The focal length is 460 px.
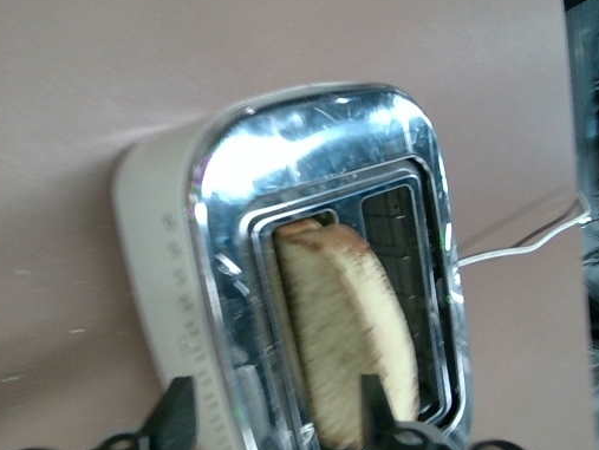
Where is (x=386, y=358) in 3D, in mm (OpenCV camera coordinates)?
(38, 58, 198)

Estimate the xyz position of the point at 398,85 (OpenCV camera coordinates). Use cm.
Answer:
(10.1, -14.1, 46.3)

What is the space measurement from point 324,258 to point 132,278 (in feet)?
0.614

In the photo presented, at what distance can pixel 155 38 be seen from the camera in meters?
0.335

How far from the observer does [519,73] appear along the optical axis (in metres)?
0.569

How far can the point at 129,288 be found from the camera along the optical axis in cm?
33.7

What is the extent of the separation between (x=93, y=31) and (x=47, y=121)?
69mm

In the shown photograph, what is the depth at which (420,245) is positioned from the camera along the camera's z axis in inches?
9.80

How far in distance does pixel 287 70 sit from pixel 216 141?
234 mm

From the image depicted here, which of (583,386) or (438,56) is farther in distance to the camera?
(583,386)

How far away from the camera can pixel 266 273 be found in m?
0.197

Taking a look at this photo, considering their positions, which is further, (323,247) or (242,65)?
(242,65)

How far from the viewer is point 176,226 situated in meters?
0.194

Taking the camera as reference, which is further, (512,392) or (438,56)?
(512,392)

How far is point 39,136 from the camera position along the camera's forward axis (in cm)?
30.1

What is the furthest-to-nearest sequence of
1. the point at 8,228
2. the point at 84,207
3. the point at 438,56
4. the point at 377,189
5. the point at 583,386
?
the point at 583,386 > the point at 438,56 > the point at 84,207 > the point at 8,228 > the point at 377,189

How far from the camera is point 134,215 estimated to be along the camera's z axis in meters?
0.265

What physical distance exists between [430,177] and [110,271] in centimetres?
23.0

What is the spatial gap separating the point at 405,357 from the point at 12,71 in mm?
291

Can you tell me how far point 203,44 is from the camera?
0.354 metres

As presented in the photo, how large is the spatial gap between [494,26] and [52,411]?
23.10 inches

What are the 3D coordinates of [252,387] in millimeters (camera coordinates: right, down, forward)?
(-20, 70, 196)

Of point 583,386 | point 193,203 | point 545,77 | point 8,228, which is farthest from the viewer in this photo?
point 583,386
